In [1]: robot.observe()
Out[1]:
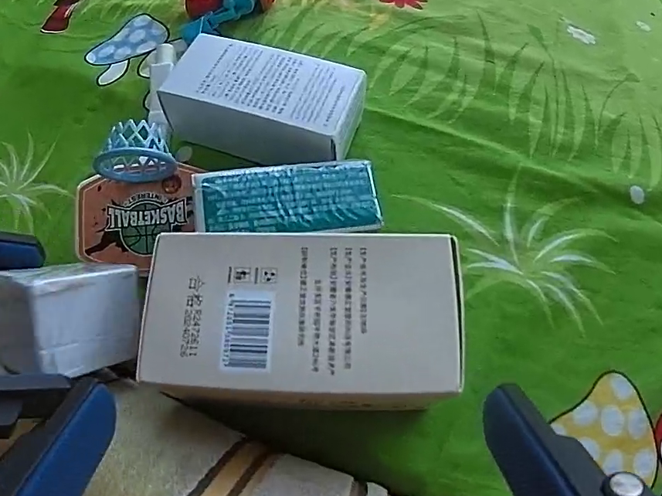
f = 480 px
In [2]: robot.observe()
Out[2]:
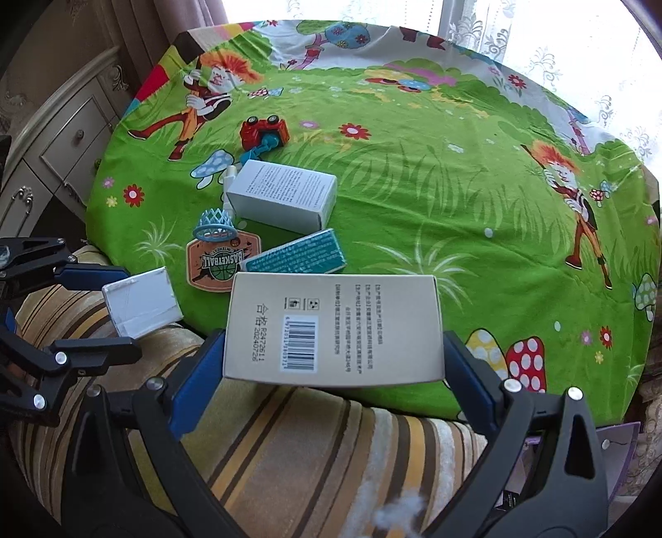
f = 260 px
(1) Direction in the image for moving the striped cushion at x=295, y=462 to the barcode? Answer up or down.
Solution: up
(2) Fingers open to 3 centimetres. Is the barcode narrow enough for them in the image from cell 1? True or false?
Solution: true
